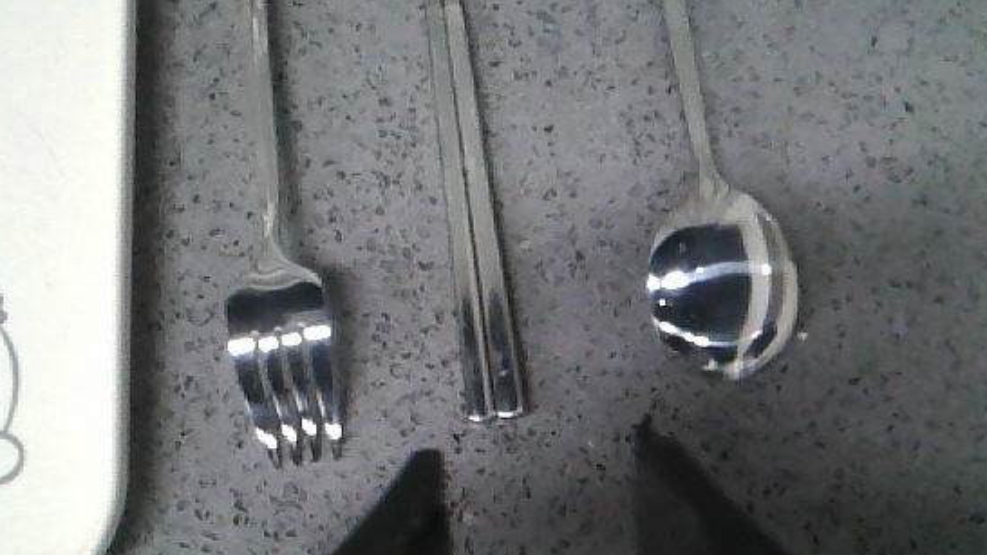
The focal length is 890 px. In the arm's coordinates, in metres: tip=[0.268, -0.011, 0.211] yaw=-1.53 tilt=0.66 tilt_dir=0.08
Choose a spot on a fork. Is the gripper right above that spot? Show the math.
Fork: pixel (277, 304)
Where the gripper would land: (564, 522)
Gap right in the image ≈ -0.067 m
Gap up in the image ≈ 0.052 m
Image right, in the arm's axes = (cos(yaw), sin(yaw)) = (cos(-1.53), sin(-1.53)) = (0.041, -0.999)
Image up, in the arm's axes = (-sin(yaw), cos(yaw)) = (0.999, 0.041)
Move = gap right × image right + gap up × image up = -0.067 × (0.041, -0.999) + 0.052 × (0.999, 0.041) = (0.049, 0.069) m
Target = tip + move = (0.268, -0.011) + (0.049, 0.069) = (0.317, 0.058) m
Distance to move = √(0.049² + 0.069²) = 0.085 m
Lined up (within 0.02 m)? 0.085 ≥ 0.02, so no
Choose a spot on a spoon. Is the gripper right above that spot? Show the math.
Spoon: pixel (723, 275)
Where the gripper would land: (564, 522)
Gap right in the image ≈ 0.041 m
Gap up in the image ≈ 0.057 m
Image right, in the arm's axes = (cos(yaw), sin(yaw)) = (cos(-1.53), sin(-1.53)) = (0.041, -0.999)
Image up, in the arm's axes = (-sin(yaw), cos(yaw)) = (0.999, 0.041)
Move = gap right × image right + gap up × image up = 0.041 × (0.041, -0.999) + 0.057 × (0.999, 0.041) = (0.059, -0.039) m
Target = tip + move = (0.268, -0.011) + (0.059, -0.039) = (0.327, -0.050) m
Distance to move = √(0.059² + (-0.039)²) = 0.071 m
Lined up (within 0.02 m)? 0.071 ≥ 0.02, so no
